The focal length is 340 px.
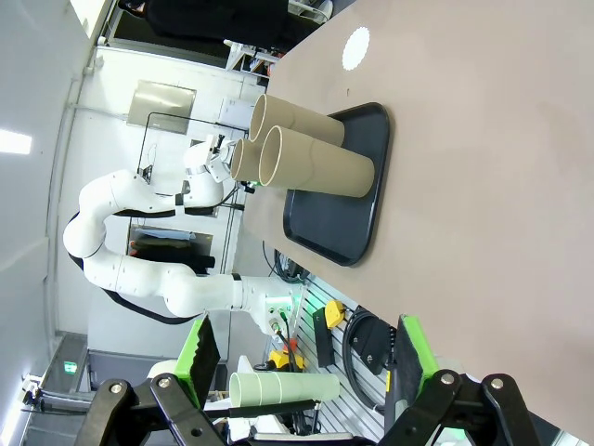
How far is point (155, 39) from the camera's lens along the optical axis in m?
3.673

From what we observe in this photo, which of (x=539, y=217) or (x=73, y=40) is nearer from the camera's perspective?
(x=539, y=217)

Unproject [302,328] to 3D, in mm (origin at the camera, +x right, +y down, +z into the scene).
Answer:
(9, 278, 954)

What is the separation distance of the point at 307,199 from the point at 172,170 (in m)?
3.761

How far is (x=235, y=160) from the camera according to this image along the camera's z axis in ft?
2.175

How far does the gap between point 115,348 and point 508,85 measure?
4.929m

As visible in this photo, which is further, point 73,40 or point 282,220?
point 73,40

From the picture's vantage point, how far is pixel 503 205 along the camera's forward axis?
291 millimetres

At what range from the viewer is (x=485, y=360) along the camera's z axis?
0.283 meters

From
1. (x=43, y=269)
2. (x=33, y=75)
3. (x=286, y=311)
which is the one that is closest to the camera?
(x=286, y=311)

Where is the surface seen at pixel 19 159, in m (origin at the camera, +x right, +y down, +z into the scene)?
(-2.458, -0.645, 2.179)

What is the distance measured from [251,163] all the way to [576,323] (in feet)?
1.851

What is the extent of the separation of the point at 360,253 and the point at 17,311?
355.5cm

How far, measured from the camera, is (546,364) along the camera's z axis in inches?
8.70

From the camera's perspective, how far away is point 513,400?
80 millimetres

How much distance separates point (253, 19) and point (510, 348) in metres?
2.402

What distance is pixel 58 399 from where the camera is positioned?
8.329ft

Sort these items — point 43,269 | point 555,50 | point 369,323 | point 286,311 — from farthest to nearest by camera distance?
point 43,269 > point 286,311 > point 369,323 > point 555,50

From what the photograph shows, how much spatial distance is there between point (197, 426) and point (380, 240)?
0.417 meters

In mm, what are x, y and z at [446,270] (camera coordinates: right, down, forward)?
(165, 43, 352)

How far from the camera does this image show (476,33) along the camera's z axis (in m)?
0.322

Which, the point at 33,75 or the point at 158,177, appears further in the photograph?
the point at 158,177

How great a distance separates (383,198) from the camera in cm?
47.3
